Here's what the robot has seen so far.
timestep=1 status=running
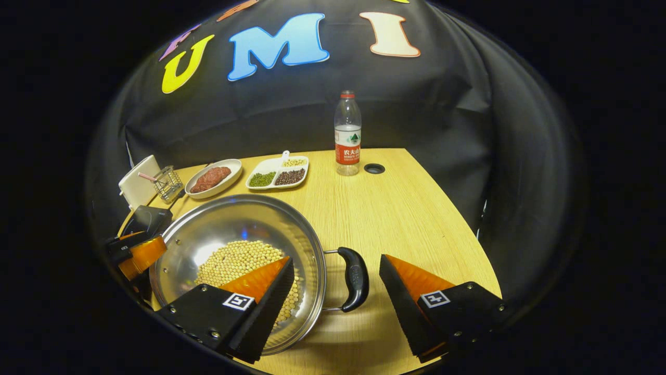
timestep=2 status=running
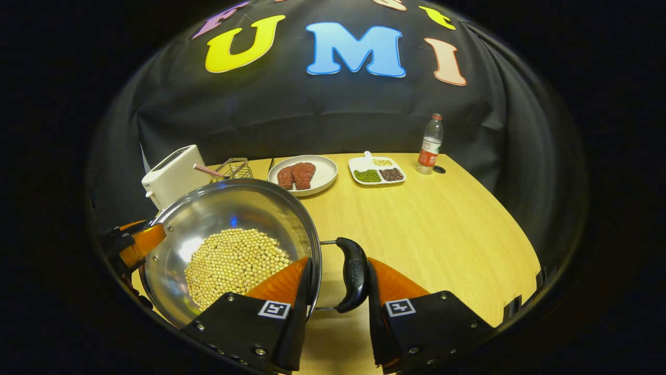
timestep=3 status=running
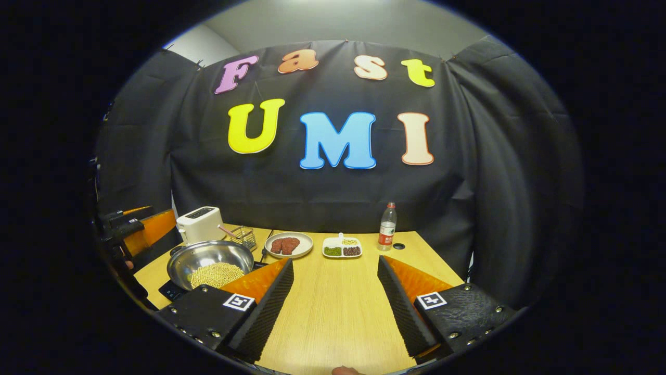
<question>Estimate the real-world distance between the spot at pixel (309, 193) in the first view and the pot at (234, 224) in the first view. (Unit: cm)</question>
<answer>Approx. 17.3 centimeters.</answer>
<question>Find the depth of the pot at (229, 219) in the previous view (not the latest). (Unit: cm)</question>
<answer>Approx. 22.6 centimeters.</answer>
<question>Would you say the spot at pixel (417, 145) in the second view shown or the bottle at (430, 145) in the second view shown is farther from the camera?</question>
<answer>The spot at pixel (417, 145) in the second view shown.</answer>
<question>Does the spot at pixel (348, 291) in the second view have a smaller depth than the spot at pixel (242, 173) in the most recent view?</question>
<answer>Yep.</answer>
